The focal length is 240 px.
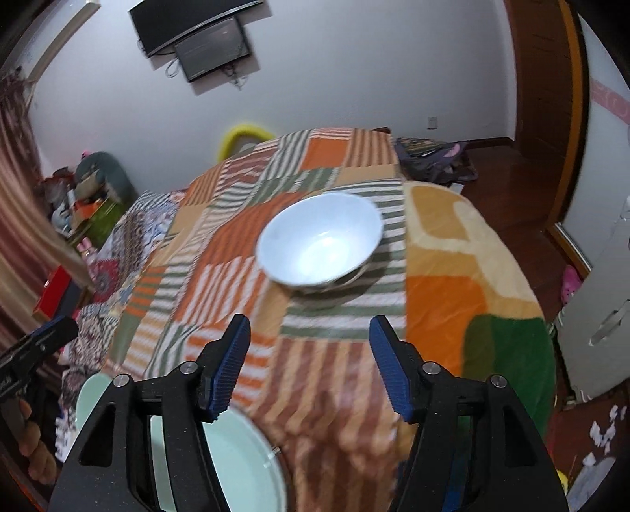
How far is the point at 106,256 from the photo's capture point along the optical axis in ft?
2.563

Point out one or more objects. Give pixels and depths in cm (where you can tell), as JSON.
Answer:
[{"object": "white bowl", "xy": [321, 240], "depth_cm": 32.5}, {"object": "orange-and-green fleece blanket", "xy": [472, 284], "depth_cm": 21.6}, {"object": "dark screen", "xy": [212, 49]}, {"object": "striped patchwork blanket", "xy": [221, 284], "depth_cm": 32.6}]

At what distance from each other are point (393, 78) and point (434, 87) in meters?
0.310

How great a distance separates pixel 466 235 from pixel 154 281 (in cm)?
53.9

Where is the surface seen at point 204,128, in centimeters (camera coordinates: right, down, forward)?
(-64.6, -82.7, 125.8)

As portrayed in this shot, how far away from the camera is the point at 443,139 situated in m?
1.443

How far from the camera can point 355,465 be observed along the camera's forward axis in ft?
0.480

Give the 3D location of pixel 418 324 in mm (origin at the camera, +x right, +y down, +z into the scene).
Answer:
(103, 59, 206)

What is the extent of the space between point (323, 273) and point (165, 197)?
912 millimetres

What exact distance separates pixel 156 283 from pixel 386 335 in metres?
0.458

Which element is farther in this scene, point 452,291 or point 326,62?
point 326,62

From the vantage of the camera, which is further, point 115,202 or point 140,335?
point 115,202

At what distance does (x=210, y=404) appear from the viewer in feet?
0.200

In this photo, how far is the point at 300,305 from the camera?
0.270m

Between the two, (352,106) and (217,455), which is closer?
(217,455)

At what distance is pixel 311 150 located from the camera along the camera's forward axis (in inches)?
24.68

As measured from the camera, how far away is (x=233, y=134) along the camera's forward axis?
1305 millimetres

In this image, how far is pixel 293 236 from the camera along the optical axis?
12.74 inches
